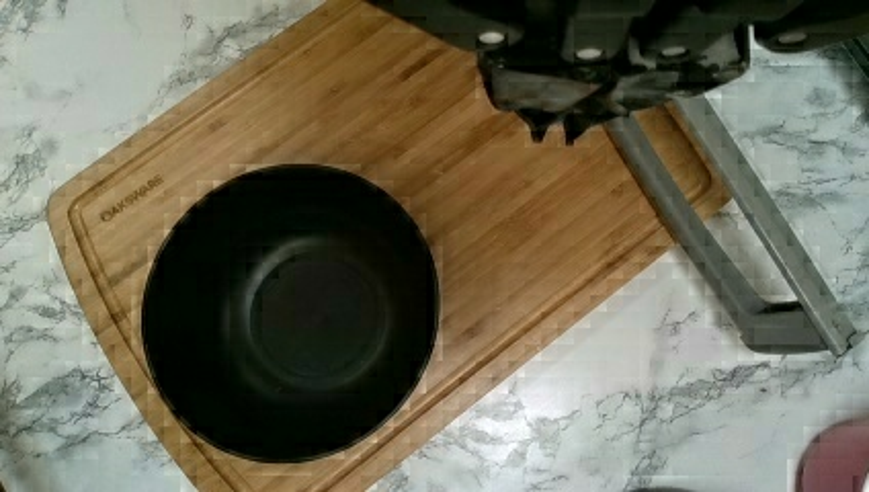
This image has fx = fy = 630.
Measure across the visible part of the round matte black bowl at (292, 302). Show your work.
True size ~ 17.0 cm
Opposite edges: (290, 167), (290, 460)
Apparent size = 460 - 167 = 293 px
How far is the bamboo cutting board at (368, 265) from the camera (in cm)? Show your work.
True size ~ 29.1 cm
Opposite edges: (231, 69), (466, 406)
Apparent size = sqrt((466 - 231)**2 + (406 - 69)**2) = 411 px
Depth = focal length * true size / apparent size = 630 * 29.1 / 411 = 44.6 cm
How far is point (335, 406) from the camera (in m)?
0.396
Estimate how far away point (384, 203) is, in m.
0.384
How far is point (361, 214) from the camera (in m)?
0.409
